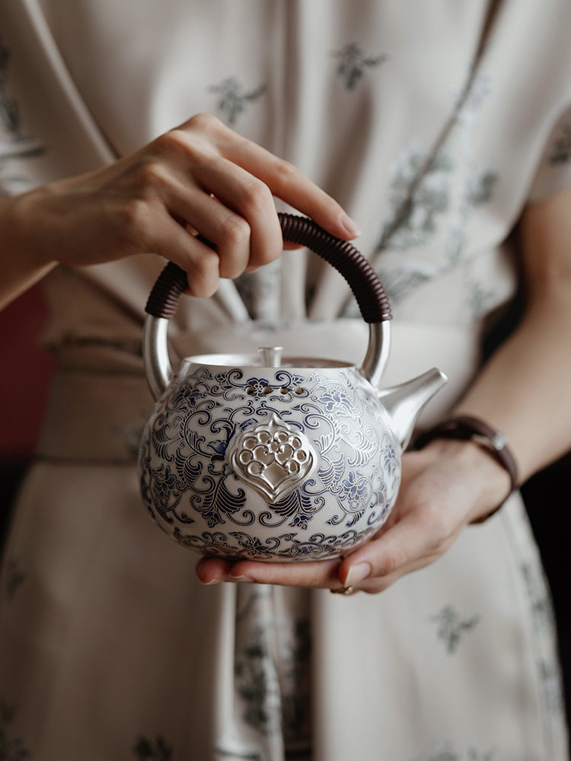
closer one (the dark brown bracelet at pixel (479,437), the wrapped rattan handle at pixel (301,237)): the wrapped rattan handle
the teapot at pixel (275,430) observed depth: 49.9cm
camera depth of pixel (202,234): 51.6cm
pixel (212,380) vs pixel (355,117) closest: pixel (212,380)
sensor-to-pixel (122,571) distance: 67.5cm
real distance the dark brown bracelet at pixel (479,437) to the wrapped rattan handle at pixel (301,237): 19.0cm
